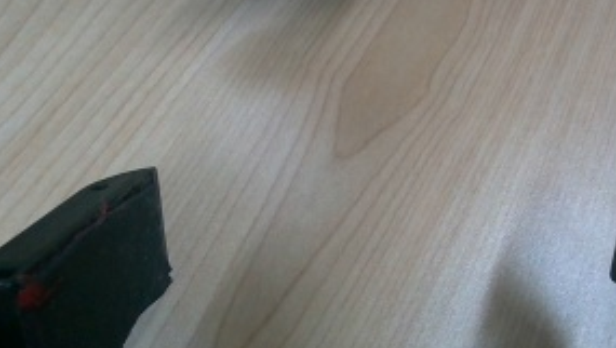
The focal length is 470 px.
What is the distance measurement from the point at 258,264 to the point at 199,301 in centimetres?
1.6

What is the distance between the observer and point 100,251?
0.073 meters

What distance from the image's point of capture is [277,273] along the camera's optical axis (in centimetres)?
11.6

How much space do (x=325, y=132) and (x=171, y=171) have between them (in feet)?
0.141

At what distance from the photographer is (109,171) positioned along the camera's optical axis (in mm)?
132

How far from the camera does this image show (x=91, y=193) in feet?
0.266

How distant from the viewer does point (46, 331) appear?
62 mm

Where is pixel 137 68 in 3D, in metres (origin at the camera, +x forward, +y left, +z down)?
(0.146, 0.051, -0.032)

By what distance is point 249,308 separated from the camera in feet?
0.371

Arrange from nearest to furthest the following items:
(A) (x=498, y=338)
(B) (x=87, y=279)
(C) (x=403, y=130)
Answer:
1. (B) (x=87, y=279)
2. (A) (x=498, y=338)
3. (C) (x=403, y=130)

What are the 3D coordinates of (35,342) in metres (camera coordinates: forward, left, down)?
(0.061, 0.034, 0.021)

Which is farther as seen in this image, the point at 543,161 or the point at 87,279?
the point at 543,161

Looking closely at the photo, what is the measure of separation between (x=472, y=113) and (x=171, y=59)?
0.092 metres

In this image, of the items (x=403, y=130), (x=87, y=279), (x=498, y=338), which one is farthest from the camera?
(x=403, y=130)

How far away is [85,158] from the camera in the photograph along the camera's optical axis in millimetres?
134

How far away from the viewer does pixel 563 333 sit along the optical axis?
0.105 metres

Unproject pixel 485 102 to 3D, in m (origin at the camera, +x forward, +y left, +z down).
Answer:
(0.134, -0.052, -0.021)

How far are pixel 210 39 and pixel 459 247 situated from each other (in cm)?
9.7

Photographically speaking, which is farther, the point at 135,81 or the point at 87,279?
the point at 135,81

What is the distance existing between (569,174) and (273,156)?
0.266 feet

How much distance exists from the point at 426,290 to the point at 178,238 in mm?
63

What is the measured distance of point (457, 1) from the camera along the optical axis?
0.151m

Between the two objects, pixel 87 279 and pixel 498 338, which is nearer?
pixel 87 279
